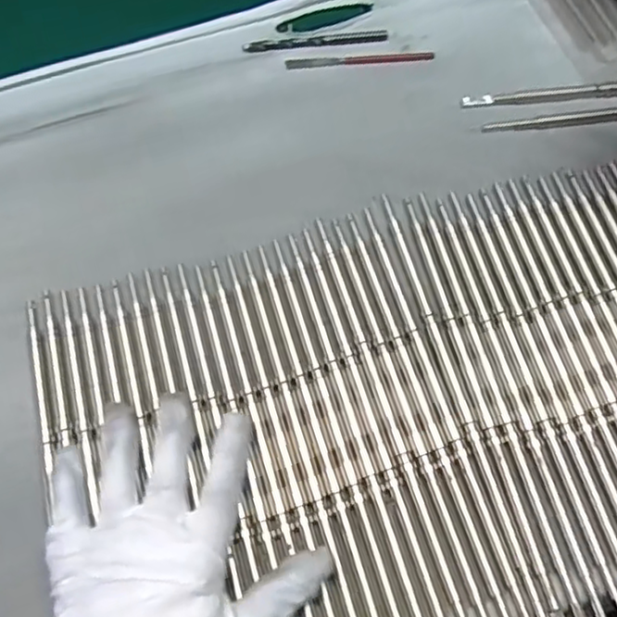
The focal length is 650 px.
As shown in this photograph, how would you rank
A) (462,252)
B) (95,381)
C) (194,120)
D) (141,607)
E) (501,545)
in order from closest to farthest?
(141,607) < (501,545) < (95,381) < (462,252) < (194,120)

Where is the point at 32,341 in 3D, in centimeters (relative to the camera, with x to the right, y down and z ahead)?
(-15.8, 1.9, 37.1)

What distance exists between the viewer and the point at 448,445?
34.9cm

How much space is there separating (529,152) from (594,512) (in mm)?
235

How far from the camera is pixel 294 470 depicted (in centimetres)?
34.2

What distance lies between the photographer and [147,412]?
1.164 ft

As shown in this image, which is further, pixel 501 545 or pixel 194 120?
pixel 194 120

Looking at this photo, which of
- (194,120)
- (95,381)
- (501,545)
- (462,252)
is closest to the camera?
(501,545)

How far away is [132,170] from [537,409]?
0.295 m

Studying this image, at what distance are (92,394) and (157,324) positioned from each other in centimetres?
5.3

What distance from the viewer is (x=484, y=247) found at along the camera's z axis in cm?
40.3

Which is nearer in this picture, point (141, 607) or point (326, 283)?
point (141, 607)

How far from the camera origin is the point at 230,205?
0.419m

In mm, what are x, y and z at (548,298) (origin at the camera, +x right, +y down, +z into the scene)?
(143, -6, 388)

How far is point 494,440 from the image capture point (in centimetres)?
35.0

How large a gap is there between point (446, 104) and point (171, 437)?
0.294 metres

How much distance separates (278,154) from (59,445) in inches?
9.02

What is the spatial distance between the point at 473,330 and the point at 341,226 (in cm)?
10.4

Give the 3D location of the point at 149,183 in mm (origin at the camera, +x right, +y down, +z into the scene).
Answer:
(-105, -83, 429)

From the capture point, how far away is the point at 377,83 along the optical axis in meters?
0.465

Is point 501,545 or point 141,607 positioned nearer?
point 141,607

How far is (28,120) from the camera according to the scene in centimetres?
44.9

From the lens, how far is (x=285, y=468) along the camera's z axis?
34.3cm
